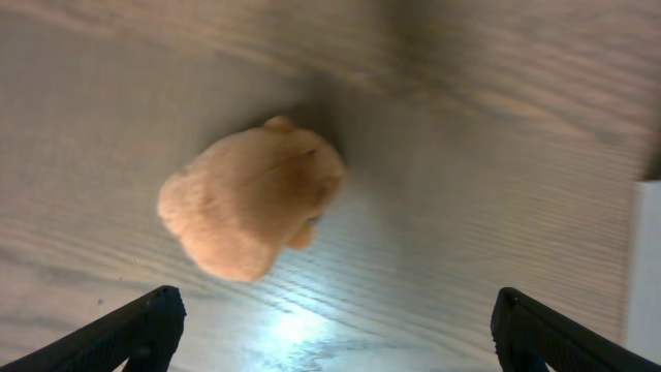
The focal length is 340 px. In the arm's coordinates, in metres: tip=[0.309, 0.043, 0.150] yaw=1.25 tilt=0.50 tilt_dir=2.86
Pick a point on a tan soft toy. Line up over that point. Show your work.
Tan soft toy: pixel (244, 200)
Spot straight below the gripper: (336, 240)
Error right in the picture ≈ -0.046 m
Error up in the picture ≈ 0.029 m
Picture right, in the arm's axes = (cos(yaw), sin(yaw)) = (cos(1.25), sin(1.25)) = (0.315, 0.949)
Picture up, in the arm's axes = (-sin(yaw), cos(yaw)) = (-0.949, 0.315)
Move = error right × picture right + error up × picture up = -0.046 × (0.315, 0.949) + 0.029 × (-0.949, 0.315) = (-0.042, -0.035) m
Goal = tip + move = (0.309, 0.043) + (-0.042, -0.035) = (0.267, 0.008) m
Distance to move = √((-0.042)² + (-0.035)²) = 0.055 m
Lined up before moving (within 0.02 m)? 0.055 ≥ 0.02, so no
